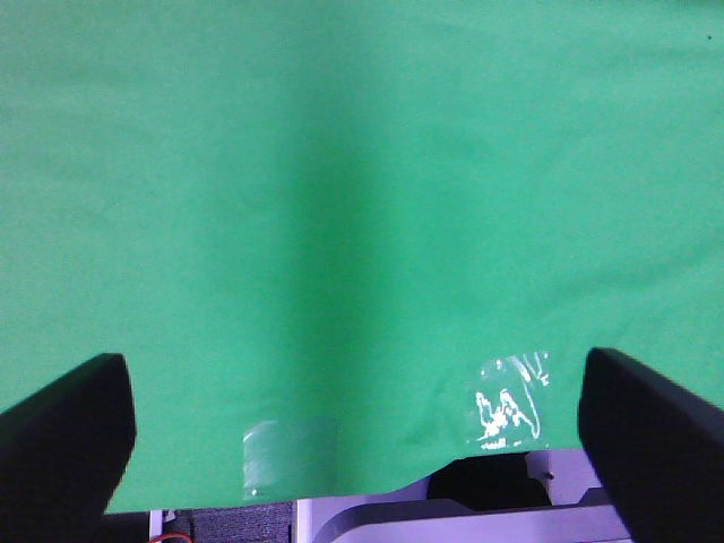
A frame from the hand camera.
**Question:** I want to know how far the surface at (662, 162) is from the camera. A rough figure will do.
**Answer:** 15 in

**Question:** What's the length of the vector from the surface at (636, 317) to the surface at (524, 130)? A rough figure will do.
**Answer:** 6 in

**Question:** what depth is the surface at (129, 63) at
A rough figure will do.
**Answer:** 13 in

**Question:** How far into the scene is the surface at (524, 130), counting from the camera? A rough figure will do.
**Answer:** 15 in

